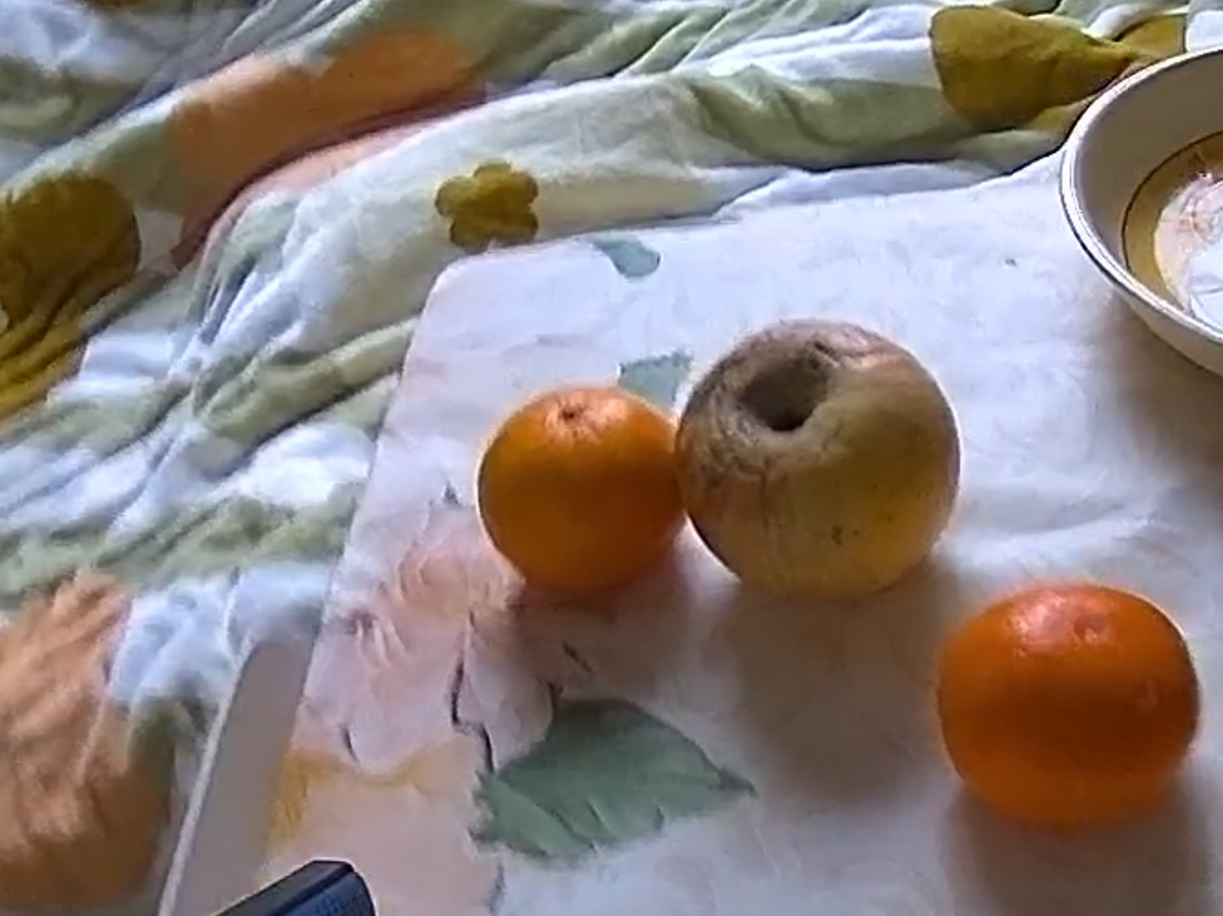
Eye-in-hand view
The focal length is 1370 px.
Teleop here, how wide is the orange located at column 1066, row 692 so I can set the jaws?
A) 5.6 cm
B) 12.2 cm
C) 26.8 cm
A

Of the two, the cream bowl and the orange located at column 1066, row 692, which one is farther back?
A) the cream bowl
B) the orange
A

